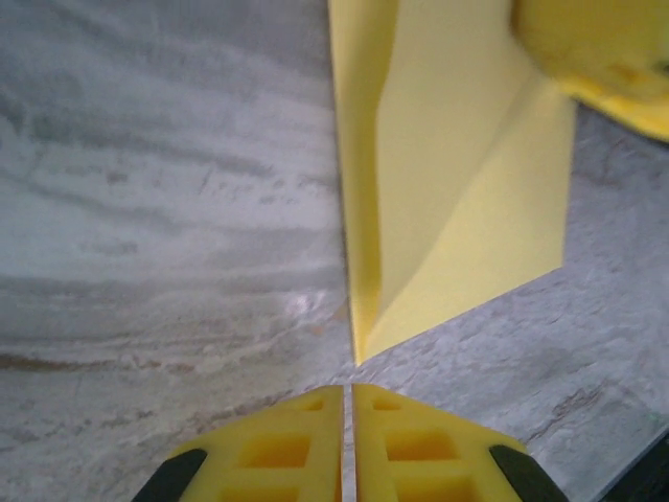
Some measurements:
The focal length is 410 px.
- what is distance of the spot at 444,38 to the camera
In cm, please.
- 10.1 cm
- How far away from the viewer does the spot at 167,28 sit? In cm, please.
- 6.8 cm
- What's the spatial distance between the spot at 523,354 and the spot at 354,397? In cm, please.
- 10.3 cm
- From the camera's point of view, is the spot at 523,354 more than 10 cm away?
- yes
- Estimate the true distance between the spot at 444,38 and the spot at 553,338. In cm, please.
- 12.9 cm
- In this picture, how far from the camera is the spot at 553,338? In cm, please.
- 16.9 cm
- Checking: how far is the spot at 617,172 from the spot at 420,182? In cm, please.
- 11.0 cm
